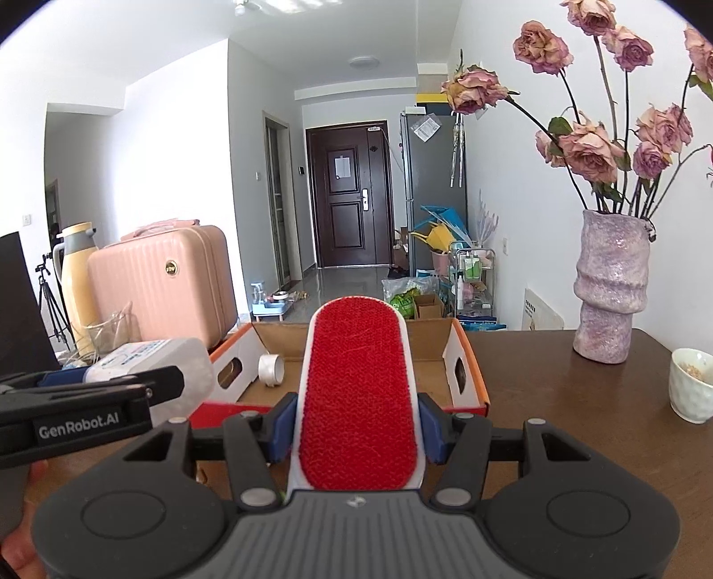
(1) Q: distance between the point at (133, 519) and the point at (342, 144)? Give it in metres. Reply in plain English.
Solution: Roughly 4.97 metres.
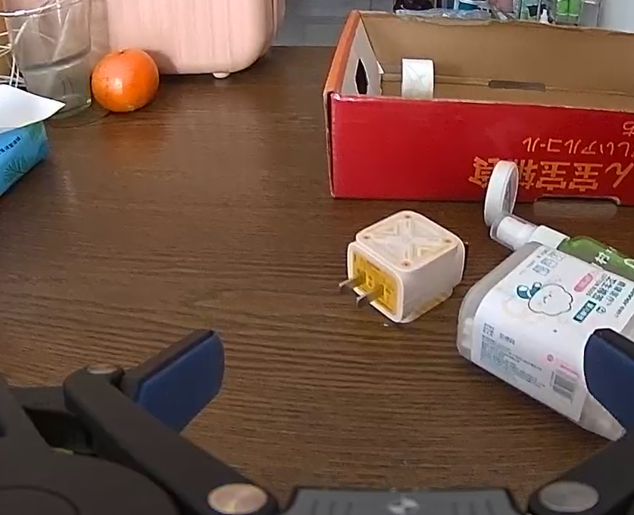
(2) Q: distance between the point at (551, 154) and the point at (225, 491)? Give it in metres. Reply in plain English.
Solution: Roughly 0.31 metres.
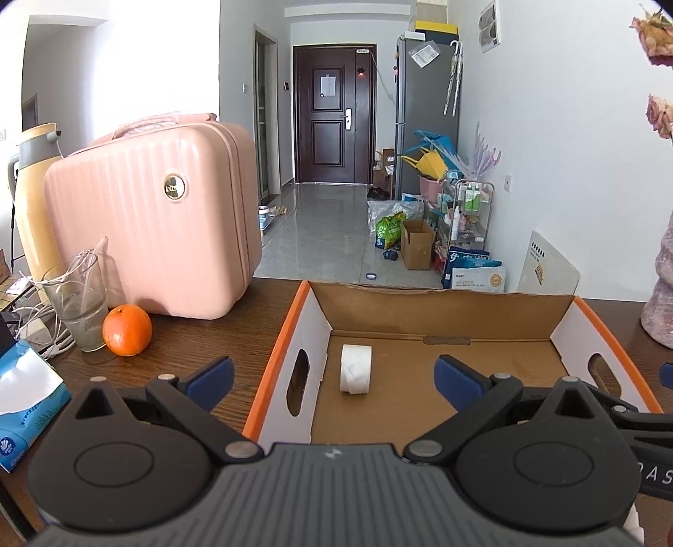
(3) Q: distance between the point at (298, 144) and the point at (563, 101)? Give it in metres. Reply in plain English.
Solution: Roughly 4.00 metres.
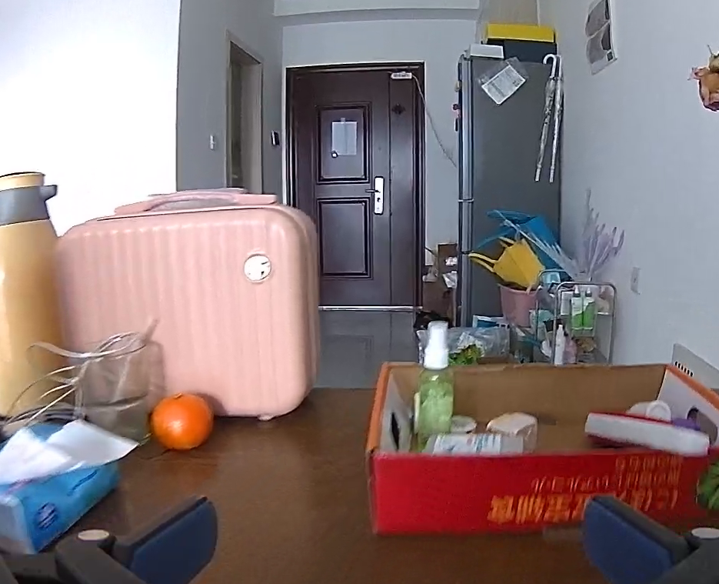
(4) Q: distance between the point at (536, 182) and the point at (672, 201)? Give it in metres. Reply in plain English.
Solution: Roughly 1.53 metres.
